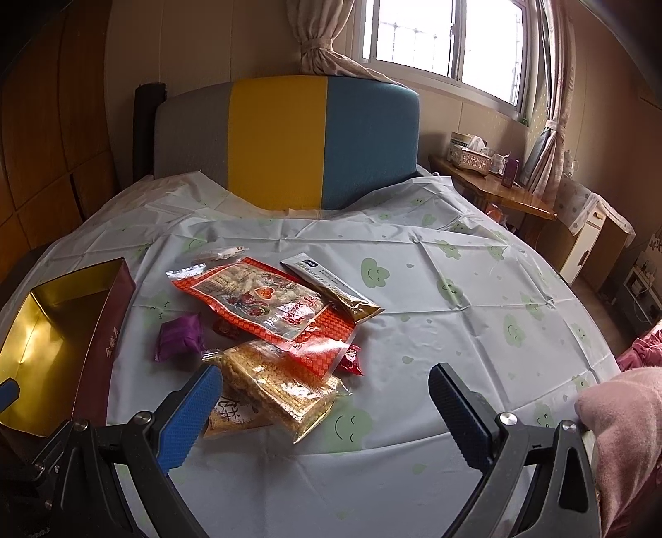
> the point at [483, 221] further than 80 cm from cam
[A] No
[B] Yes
A
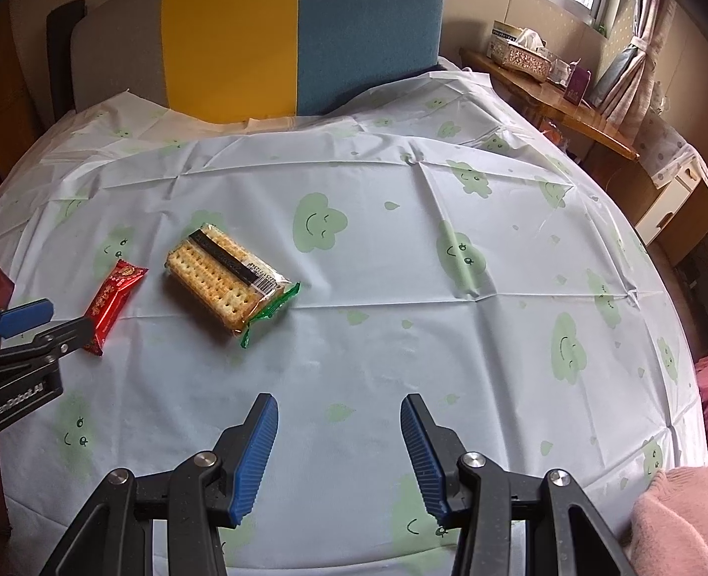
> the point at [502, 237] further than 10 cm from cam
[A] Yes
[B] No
A
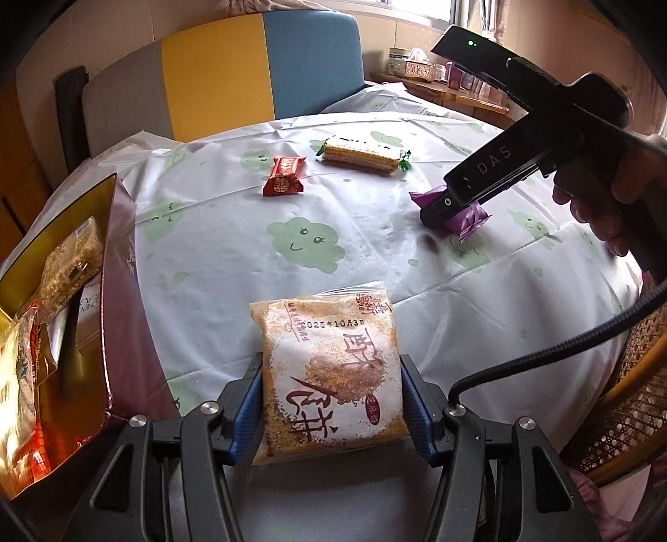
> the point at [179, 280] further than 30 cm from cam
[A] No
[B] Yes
A
